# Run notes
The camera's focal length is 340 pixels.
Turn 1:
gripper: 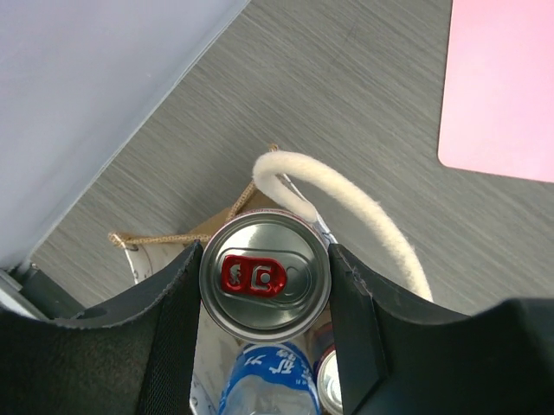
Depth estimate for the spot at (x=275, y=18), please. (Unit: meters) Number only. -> 0.392
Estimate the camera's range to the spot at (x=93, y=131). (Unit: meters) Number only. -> 0.345
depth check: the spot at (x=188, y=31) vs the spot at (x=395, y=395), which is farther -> spot at (x=188, y=31)
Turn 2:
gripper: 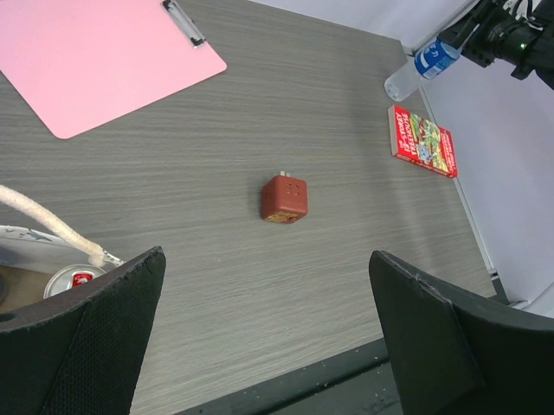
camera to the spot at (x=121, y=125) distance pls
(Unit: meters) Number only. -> 0.486
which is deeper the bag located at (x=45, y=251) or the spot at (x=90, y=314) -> bag located at (x=45, y=251)
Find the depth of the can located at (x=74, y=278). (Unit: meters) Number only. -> 0.286
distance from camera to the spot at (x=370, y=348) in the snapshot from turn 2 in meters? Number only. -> 0.568
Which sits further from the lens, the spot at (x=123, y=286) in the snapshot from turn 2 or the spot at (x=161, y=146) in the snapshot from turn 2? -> spot at (x=161, y=146) in the snapshot from turn 2
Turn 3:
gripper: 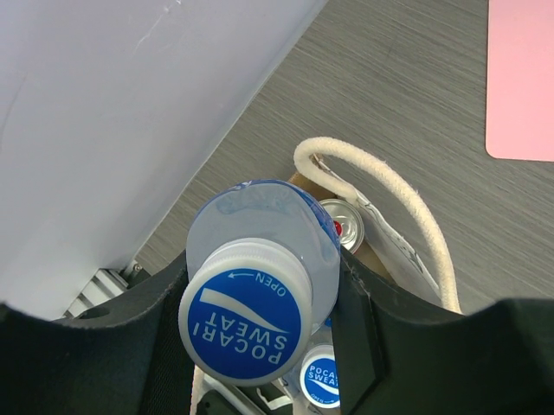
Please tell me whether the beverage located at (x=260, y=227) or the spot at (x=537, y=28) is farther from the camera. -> spot at (x=537, y=28)
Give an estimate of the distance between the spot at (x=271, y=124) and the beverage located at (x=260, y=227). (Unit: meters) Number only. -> 0.371
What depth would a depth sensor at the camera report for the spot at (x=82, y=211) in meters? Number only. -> 0.364
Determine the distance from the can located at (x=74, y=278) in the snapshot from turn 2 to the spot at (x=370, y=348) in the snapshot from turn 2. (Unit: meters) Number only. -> 0.466
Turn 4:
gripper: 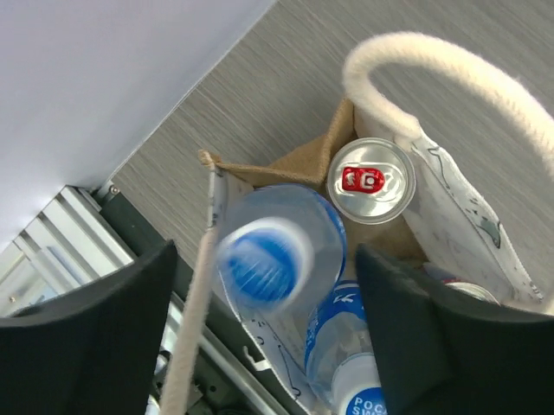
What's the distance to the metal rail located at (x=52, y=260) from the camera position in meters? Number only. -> 0.368
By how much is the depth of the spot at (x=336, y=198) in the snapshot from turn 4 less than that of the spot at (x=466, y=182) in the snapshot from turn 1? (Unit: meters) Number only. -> 0.172
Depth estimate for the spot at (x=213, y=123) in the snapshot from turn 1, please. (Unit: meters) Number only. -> 0.379
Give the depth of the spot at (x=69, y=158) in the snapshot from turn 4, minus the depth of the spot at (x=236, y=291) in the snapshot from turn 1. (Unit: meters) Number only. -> 0.204
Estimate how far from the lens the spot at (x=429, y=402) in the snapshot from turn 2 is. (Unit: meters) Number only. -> 0.093
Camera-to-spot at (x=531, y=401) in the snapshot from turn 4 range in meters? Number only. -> 0.056
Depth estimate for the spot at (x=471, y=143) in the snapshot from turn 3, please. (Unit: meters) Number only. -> 0.399
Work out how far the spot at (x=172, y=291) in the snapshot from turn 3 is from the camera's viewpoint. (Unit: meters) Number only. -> 0.094
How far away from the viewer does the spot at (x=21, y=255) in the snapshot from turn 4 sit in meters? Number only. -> 0.373
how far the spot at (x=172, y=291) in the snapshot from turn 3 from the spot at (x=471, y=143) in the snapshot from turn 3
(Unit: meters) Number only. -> 0.412
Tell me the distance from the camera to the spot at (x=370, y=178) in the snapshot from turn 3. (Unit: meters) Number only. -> 0.415
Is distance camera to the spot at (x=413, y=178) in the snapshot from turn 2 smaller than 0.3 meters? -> No.
